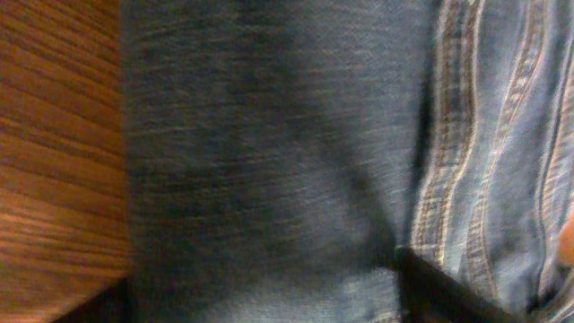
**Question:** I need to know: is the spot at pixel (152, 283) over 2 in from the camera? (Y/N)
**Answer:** Y

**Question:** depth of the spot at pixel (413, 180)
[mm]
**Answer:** 95 mm

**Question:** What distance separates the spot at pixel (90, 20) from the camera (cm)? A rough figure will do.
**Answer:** 7 cm

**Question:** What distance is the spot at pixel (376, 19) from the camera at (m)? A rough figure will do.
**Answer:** 0.08 m

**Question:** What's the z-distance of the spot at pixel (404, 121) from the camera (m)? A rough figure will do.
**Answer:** 0.09 m

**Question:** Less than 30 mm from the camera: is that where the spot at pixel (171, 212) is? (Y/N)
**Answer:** N

